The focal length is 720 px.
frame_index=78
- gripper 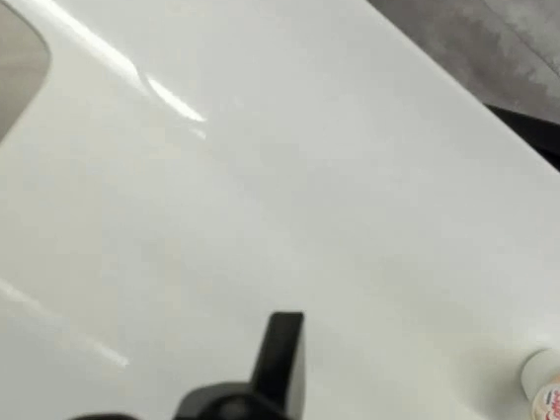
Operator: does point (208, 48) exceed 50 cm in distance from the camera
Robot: No.
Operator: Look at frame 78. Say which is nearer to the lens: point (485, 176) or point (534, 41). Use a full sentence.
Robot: Of point (485, 176) and point (534, 41), the one in front from the camera's view is point (485, 176).
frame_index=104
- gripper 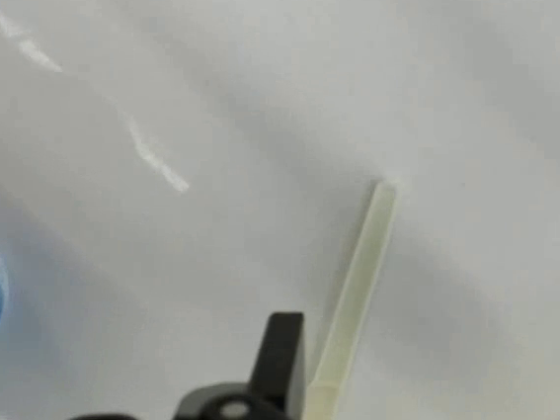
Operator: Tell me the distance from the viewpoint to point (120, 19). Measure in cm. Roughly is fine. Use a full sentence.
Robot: The camera depth at point (120, 19) is 22 cm.
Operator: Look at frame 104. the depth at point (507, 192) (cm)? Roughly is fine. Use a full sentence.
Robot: The camera depth at point (507, 192) is 23 cm.
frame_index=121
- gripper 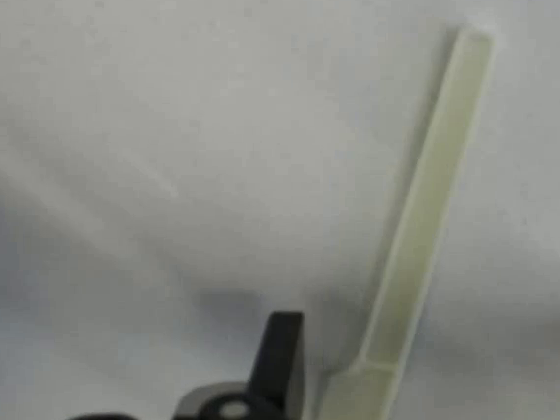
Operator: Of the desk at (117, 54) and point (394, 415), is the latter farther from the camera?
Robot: Yes.
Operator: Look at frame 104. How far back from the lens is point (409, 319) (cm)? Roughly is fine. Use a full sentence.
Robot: Point (409, 319) has a depth from the camera of 25 cm.
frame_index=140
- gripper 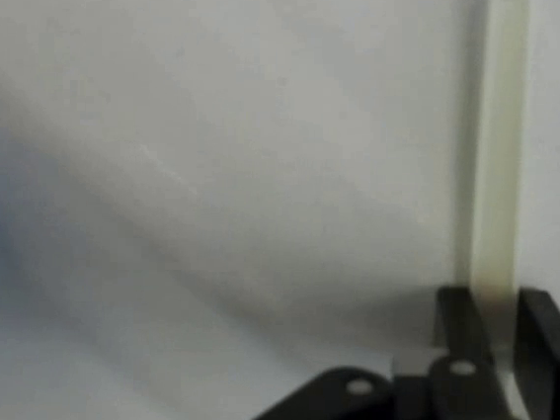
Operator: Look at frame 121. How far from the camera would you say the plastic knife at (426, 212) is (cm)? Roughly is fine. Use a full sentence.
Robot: From the lens, the plastic knife at (426, 212) is about 16 cm away.
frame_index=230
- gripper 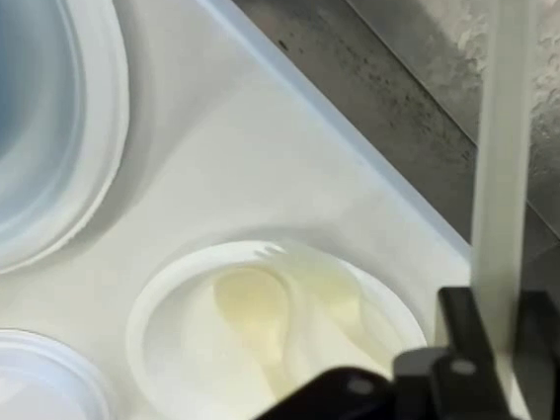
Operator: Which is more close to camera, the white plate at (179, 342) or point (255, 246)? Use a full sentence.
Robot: Checking the white plate at (179, 342) against point (255, 246), the one with less depth is point (255, 246).
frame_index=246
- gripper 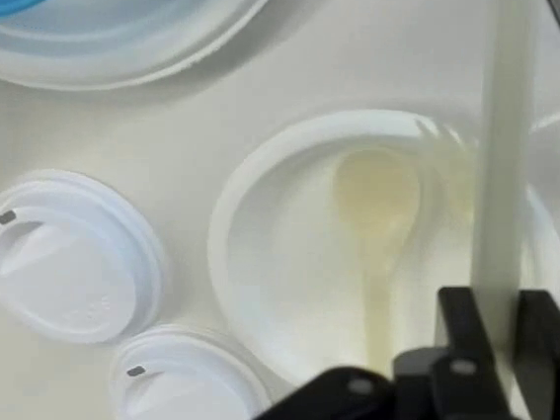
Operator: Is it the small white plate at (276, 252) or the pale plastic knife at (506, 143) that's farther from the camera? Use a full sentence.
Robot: Given the small white plate at (276, 252) and the pale plastic knife at (506, 143), the farther one from the lens is the small white plate.
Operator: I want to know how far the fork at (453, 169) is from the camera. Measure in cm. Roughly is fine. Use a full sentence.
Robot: The photo places the fork at (453, 169) at a depth of 28 cm.
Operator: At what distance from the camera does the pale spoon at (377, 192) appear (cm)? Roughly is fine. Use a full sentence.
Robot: Looking through the camera, the pale spoon at (377, 192) is about 29 cm away.
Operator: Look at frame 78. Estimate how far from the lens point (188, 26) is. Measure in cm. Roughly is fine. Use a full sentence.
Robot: From where the picture was taken, point (188, 26) is about 29 cm away.
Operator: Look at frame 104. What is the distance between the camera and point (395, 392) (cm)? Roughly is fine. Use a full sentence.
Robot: The estimated depth of point (395, 392) from the camera is 27 cm.
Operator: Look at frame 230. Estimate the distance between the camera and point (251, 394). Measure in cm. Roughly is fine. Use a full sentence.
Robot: The z-distance from the camera to point (251, 394) is 38 cm.
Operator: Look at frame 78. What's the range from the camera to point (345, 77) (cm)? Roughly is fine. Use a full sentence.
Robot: Along the camera's viewing axis, point (345, 77) is 29 cm out.
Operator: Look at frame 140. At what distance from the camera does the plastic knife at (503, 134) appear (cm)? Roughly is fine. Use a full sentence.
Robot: Looking through the camera, the plastic knife at (503, 134) is about 15 cm away.
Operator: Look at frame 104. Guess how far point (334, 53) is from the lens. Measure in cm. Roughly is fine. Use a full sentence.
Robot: The camera sees point (334, 53) at a depth of 22 cm.
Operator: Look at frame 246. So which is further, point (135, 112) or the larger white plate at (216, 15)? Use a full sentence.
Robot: Given point (135, 112) and the larger white plate at (216, 15), the farther one from the lens is point (135, 112).
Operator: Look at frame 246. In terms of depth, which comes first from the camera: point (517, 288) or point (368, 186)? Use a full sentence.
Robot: Checking point (517, 288) against point (368, 186), the one with less depth is point (517, 288).
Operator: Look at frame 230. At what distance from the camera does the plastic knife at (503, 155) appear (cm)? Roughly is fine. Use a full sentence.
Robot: In camera coordinates, the plastic knife at (503, 155) has a depth of 16 cm.
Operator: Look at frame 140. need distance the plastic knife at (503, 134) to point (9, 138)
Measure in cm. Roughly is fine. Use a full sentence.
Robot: Measured point to point, the plastic knife at (503, 134) and point (9, 138) are 10 cm apart.
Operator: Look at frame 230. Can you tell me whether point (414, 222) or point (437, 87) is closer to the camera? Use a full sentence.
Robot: In the comparison between point (414, 222) and point (437, 87), the closer to the camera is point (414, 222).
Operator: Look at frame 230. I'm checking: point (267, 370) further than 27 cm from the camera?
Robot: Yes.
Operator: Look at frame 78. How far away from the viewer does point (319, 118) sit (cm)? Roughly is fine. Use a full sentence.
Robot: Point (319, 118) appears at a camera distance of 30 cm.
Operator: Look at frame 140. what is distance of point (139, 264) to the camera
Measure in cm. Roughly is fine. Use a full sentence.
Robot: The z-distance from the camera to point (139, 264) is 17 cm.
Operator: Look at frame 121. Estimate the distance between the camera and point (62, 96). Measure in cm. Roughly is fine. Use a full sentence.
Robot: The range from the camera to point (62, 96) is 16 cm.
